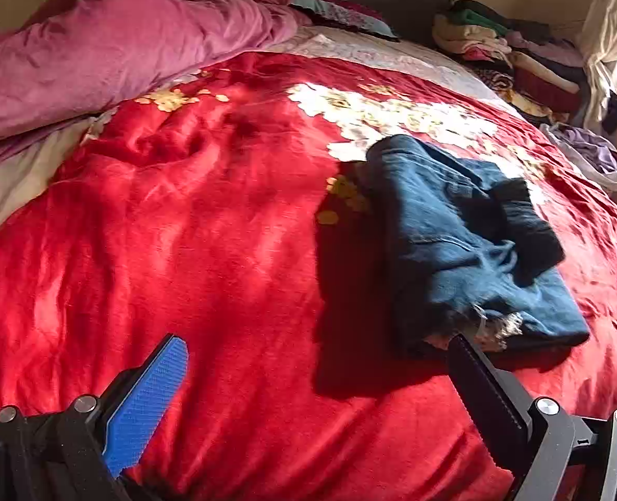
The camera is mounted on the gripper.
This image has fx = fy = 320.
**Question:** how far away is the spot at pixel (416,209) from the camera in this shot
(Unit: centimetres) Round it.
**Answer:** About 21 cm.

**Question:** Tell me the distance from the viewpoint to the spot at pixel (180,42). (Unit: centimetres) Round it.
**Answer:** About 41 cm.

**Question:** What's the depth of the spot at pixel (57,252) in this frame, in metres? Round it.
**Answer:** About 0.18 m.

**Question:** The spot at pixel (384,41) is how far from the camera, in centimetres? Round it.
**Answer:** About 130 cm.

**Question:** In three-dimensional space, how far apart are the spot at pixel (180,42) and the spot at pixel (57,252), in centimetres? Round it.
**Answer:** About 40 cm.

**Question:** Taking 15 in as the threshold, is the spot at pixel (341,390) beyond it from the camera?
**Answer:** Nope.

